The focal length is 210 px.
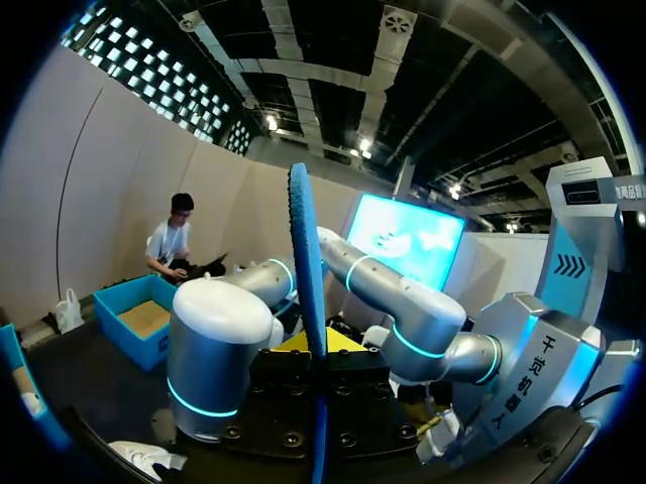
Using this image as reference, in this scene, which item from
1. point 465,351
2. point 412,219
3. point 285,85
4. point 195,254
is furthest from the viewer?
point 285,85

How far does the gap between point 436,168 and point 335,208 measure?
16.415ft

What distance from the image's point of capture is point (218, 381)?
13.6cm

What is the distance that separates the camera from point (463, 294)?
2.067 meters

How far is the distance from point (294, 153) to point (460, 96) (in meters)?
5.715

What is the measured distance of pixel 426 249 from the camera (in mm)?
1624

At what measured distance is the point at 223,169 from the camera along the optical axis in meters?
2.418

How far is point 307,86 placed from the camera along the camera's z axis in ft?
13.299

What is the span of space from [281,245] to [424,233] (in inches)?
62.58

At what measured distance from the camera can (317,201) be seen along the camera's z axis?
2426mm

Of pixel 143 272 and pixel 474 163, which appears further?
pixel 474 163

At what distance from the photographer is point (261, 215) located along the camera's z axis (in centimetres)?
256.2

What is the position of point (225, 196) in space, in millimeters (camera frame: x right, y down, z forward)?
(-1254, -665, 2545)

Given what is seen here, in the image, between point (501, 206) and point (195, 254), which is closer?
point (195, 254)

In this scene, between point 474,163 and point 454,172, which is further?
point 454,172

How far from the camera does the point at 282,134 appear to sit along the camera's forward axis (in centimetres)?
675.7

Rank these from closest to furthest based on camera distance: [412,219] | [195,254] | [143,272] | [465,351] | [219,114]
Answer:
[465,351] → [412,219] → [143,272] → [195,254] → [219,114]

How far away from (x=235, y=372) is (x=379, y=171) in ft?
24.274

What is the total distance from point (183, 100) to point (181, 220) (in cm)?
406.4

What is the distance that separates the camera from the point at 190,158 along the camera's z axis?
2.059 m

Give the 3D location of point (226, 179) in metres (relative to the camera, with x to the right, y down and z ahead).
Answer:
(-1.232, -0.870, 2.488)

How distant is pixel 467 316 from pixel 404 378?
2.454 metres

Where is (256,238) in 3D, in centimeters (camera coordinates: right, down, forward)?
(-79.9, -10.4, 256.2)
